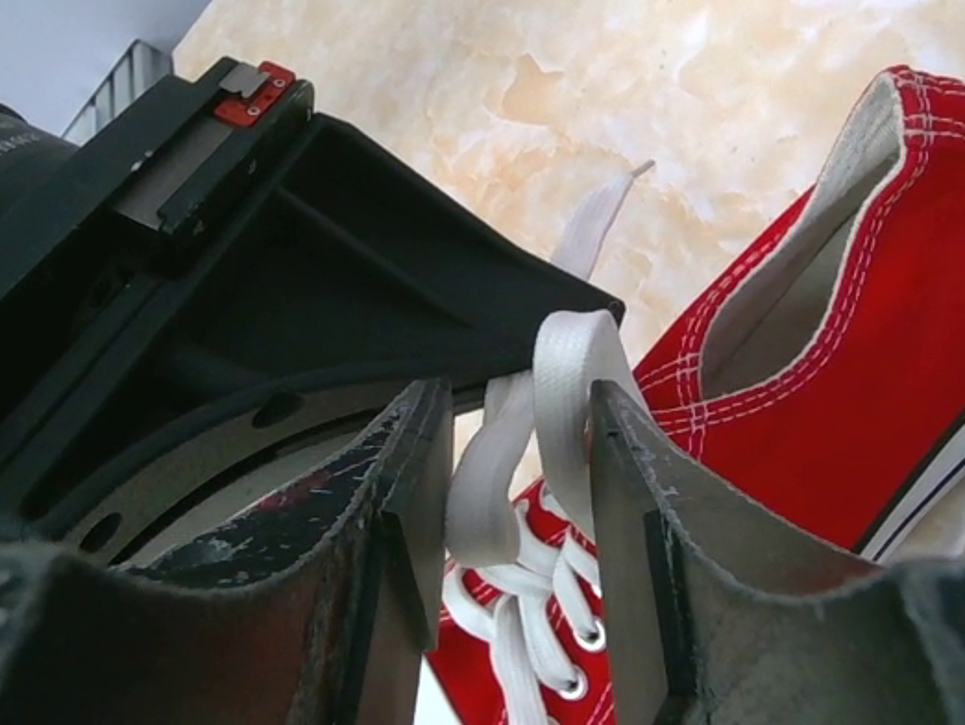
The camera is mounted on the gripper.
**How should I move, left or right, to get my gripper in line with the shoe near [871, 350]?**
right

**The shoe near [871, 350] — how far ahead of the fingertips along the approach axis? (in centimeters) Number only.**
1.8

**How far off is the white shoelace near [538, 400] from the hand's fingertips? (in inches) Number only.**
0.2

